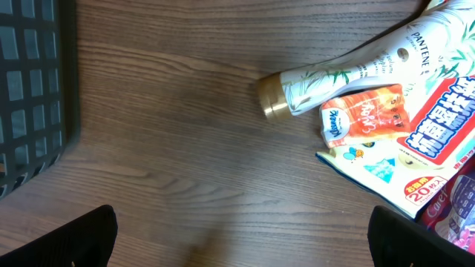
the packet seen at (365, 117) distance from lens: 23.3cm.
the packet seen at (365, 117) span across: 4.8cm.
